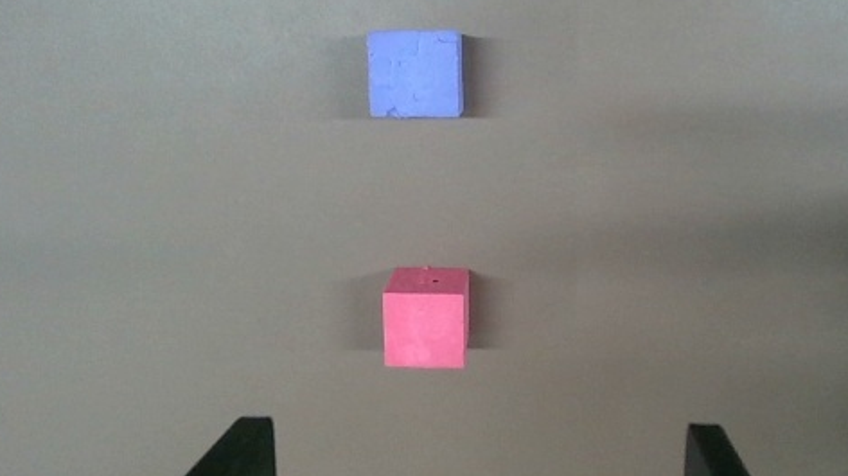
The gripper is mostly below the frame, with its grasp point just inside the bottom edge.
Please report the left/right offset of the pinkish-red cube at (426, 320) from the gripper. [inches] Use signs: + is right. -2.5
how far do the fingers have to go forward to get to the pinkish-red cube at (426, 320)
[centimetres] 34.7
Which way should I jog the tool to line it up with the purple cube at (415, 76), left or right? left
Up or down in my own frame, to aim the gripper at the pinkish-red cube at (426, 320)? down
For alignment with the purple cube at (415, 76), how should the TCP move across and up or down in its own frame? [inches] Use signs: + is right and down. (-2.6, -4.7)
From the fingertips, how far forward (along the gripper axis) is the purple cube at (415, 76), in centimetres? 32.7
